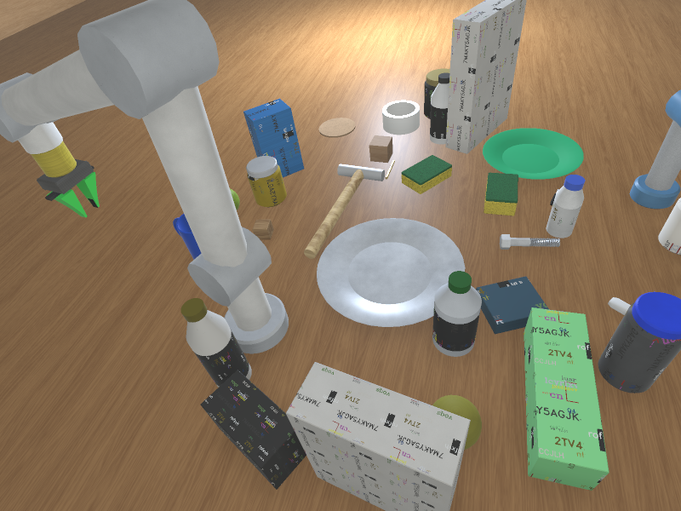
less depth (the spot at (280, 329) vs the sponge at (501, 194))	The spot at (280, 329)
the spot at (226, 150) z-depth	117.4 centimetres
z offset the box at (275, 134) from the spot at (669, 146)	22.6 centimetres
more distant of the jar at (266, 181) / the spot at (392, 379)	The jar at (266, 181)
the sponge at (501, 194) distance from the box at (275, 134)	51.0 centimetres
